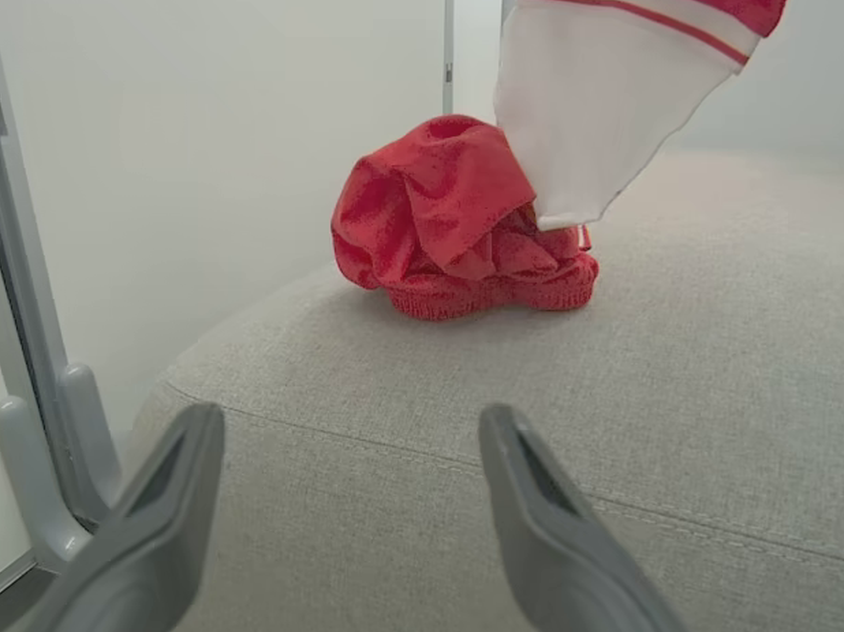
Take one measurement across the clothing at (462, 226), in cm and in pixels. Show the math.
Actual size ≈ 11.5 cm
Edges: (453, 117), (470, 313)
Apparent size = √((470 − 453)² + (313 − 117)²) = 197 px
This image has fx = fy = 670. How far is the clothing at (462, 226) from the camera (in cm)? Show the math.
Depth = focal length × actual size / apparent size = 670 × 11.5 / 197 = 39.1 cm
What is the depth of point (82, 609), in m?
0.074
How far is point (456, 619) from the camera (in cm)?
33.2
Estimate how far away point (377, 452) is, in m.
0.351
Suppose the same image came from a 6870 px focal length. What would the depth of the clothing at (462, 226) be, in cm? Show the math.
Depth = focal length × actual size / apparent size = 6870 × 11.5 / 197 = 401.0 cm
